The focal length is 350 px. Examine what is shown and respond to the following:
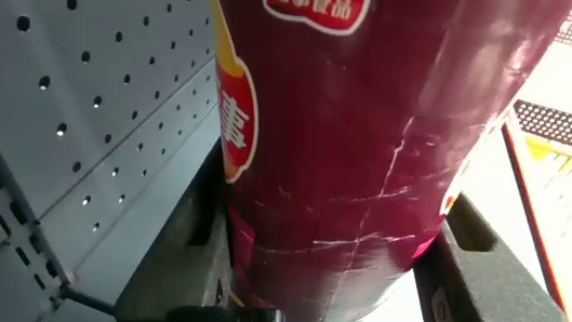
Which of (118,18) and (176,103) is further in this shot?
(176,103)

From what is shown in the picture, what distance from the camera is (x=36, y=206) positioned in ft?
0.563

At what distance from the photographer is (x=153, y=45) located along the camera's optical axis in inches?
8.34

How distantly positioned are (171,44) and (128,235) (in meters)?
0.130

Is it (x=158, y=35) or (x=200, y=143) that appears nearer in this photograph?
(x=158, y=35)

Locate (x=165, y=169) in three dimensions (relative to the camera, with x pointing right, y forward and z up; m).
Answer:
(-0.092, 0.270, -0.006)

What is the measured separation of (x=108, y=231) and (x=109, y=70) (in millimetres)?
106

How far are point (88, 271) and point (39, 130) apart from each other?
9.7 centimetres

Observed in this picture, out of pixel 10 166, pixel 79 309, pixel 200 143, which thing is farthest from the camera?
pixel 200 143

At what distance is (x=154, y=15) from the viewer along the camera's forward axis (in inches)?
8.05

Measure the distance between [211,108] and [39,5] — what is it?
7.21 inches

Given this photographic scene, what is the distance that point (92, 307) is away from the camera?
0.204 m

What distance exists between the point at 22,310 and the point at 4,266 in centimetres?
3.0

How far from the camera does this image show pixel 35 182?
6.49 inches

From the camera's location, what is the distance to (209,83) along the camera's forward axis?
11.74 inches

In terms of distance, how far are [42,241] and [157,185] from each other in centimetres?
8.8

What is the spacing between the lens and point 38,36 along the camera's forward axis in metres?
0.142

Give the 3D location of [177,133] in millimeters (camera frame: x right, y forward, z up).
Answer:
(-84, 273, 21)

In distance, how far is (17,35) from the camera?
0.134m

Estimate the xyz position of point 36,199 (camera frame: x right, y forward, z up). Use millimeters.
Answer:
(-121, 170, -19)

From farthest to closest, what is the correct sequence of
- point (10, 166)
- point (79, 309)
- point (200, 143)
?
point (200, 143) → point (79, 309) → point (10, 166)

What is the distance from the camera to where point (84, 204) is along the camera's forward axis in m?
0.200
